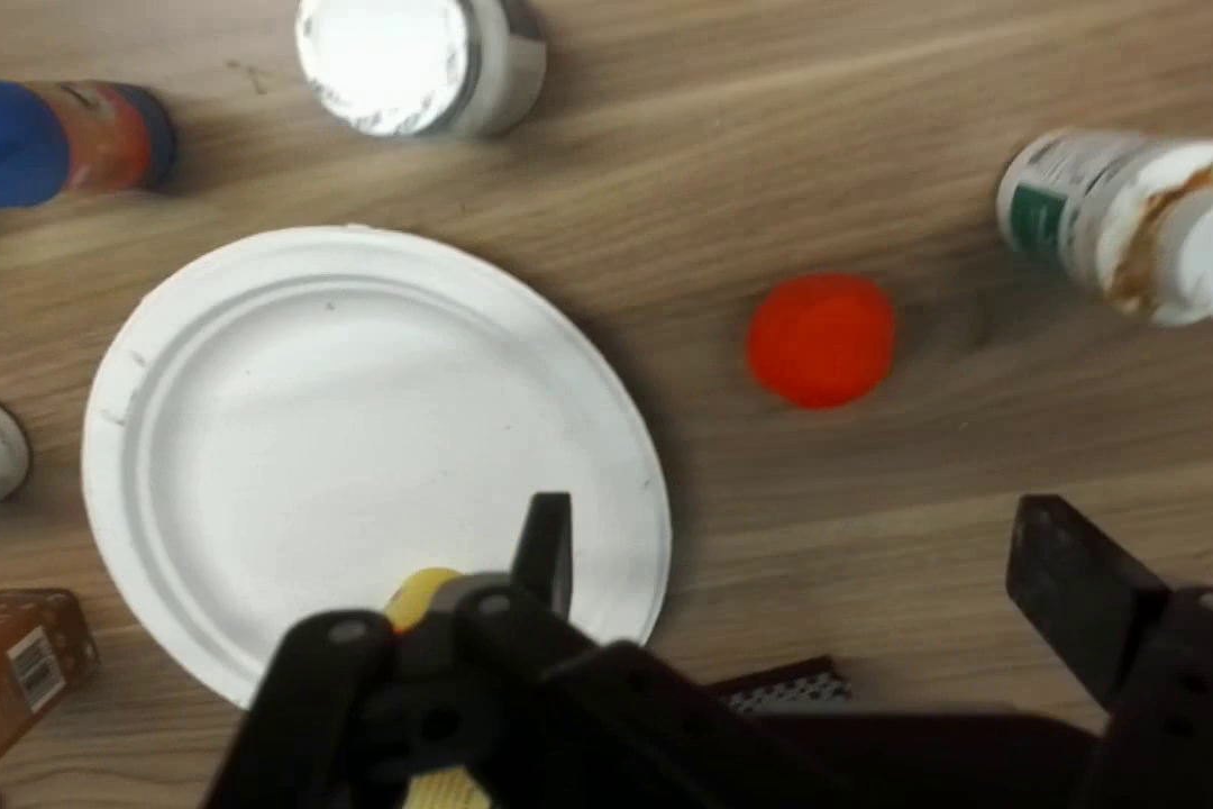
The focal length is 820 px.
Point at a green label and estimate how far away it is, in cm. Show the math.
Location: (1038, 220)
Edge pixels: (1031, 252), (1040, 190)
Apparent span = sqrt((1040 - 1031)^2 + (252 - 190)^2) = 63 px
True span: about 1.8 cm
Distance = focal length * true span / apparent span = 820 * 1.8 / 63 = 23.4 cm
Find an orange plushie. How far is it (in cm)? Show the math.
Location: (821, 341)
Edge pixels: (746, 341), (894, 341)
Apparent span = 894 - 746 = 148 px
True span: about 4.4 cm
Distance = focal length * true span / apparent span = 820 * 4.4 / 148 = 24.4 cm
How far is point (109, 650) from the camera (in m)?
0.360
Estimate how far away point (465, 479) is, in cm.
31.4
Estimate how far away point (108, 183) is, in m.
0.253
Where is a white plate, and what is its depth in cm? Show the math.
Location: (367, 451)
Edge pixels: (84, 497), (637, 408)
Apparent span = sqrt((637 - 84)^2 + (497 - 408)^2) = 560 px
True span: about 20.9 cm
Distance = focal length * true span / apparent span = 820 * 20.9 / 560 = 30.6 cm
